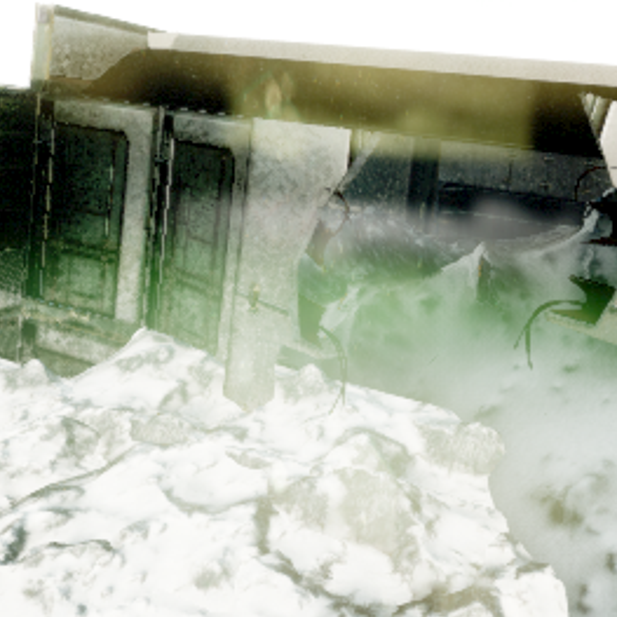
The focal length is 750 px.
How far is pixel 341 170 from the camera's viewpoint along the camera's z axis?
5848 millimetres

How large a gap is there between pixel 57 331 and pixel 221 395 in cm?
303

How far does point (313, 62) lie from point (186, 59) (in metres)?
1.65

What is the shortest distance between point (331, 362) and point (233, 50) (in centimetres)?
395

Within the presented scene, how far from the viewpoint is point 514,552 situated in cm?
532

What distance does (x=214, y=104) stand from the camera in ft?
26.4

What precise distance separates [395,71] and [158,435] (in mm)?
4303

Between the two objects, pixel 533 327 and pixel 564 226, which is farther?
pixel 564 226

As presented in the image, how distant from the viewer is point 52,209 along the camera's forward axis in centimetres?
911

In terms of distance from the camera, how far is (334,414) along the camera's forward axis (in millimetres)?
6812

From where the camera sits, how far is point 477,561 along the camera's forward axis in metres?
5.28

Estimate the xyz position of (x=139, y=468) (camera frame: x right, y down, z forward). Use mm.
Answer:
(-1227, 1119, 6044)

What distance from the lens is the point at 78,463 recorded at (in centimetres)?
632

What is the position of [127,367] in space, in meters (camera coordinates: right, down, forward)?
(-1.67, 0.48, 7.49)

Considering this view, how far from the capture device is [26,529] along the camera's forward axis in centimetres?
534

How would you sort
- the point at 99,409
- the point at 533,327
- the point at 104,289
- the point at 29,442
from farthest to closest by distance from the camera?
the point at 104,289 → the point at 533,327 → the point at 99,409 → the point at 29,442

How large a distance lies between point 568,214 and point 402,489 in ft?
18.9

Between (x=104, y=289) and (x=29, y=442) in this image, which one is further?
(x=104, y=289)

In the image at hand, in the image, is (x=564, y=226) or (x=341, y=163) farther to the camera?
(x=564, y=226)

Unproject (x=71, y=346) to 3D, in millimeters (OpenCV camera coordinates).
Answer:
(-2723, 343, 9275)

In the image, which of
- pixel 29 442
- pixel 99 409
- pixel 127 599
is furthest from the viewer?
pixel 99 409

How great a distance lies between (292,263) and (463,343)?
2265 mm

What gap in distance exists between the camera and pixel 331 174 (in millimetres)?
5934
